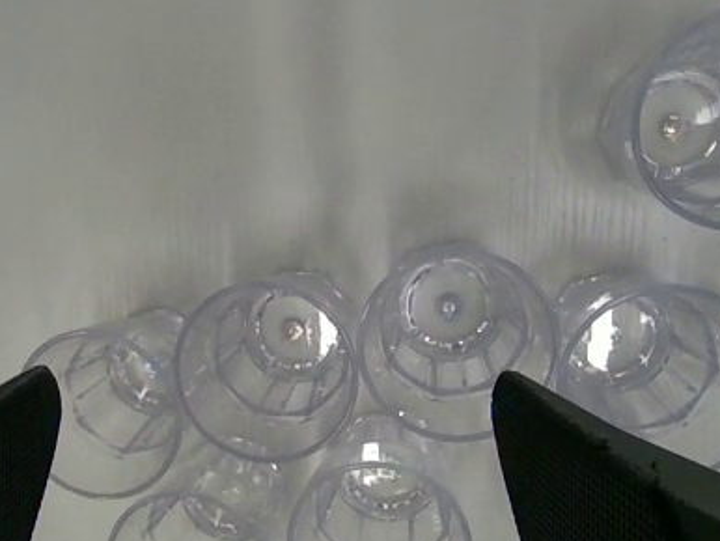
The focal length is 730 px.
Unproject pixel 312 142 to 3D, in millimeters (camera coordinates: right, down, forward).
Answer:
(-26, -67, 388)

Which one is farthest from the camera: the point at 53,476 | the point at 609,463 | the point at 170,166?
the point at 53,476

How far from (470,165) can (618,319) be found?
0.363 feet

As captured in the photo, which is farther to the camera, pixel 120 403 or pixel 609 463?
pixel 120 403

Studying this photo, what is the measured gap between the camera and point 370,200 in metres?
0.390

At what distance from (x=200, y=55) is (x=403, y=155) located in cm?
12.0

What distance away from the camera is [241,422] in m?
0.416

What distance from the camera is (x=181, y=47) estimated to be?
384 millimetres

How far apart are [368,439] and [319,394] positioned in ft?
0.123

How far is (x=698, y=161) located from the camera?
14.76 inches

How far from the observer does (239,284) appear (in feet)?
1.319

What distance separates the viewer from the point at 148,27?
384 mm

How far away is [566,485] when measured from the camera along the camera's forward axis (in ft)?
0.372

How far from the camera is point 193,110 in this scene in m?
0.389

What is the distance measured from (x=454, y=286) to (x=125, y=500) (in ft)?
0.776

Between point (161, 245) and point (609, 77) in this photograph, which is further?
point (161, 245)

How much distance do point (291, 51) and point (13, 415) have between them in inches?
11.71

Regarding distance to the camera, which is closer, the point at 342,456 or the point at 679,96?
the point at 679,96

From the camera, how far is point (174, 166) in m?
0.395

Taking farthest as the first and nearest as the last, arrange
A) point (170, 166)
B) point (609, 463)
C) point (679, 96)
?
1. point (170, 166)
2. point (679, 96)
3. point (609, 463)

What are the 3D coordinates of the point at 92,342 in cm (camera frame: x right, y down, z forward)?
(-15.7, 4.2, 41.4)

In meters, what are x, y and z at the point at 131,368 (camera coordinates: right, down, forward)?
(-0.134, 0.057, 0.415)

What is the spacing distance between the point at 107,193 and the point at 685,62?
30.3 centimetres
